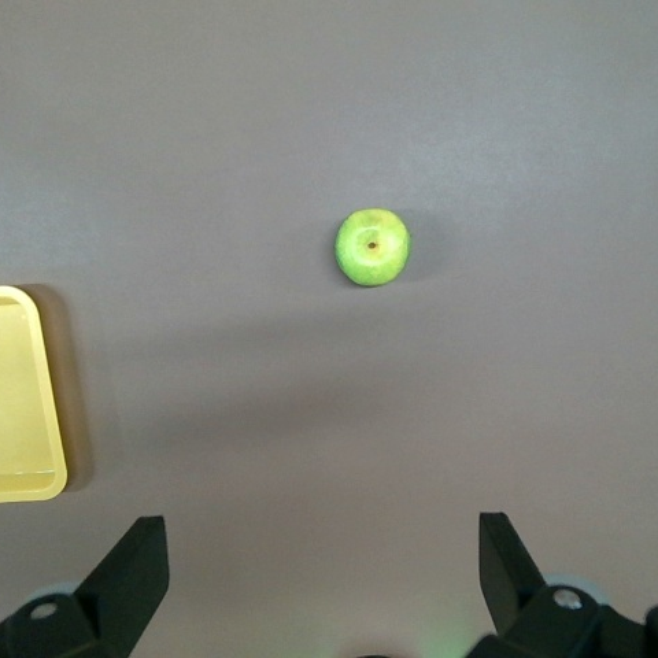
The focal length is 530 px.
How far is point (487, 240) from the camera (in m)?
0.592
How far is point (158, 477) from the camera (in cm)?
66.2
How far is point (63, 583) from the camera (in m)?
0.695
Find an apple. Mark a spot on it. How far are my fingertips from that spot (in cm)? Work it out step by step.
Where the fingertips would meet: at (323, 524), depth ≈ 16.4 cm
Apple: at (372, 247), depth ≈ 53.4 cm
Forward = object depth − fingertip depth = 53.4 − 16.4 = 37.0 cm
Right of the fingertips ≈ 2.5 cm
Down from the fingertips ≈ -14.4 cm
Total distance = √(forward² + right² + down²) = √(37.0² + 2.5² + (-14.4)²) = 39.8 cm
